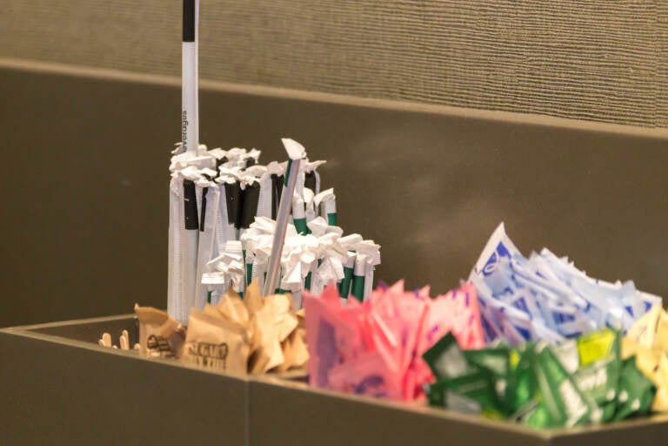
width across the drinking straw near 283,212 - 6 mm
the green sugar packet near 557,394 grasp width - 45 mm
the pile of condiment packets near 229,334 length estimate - 95 mm
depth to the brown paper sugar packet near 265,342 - 1180 mm
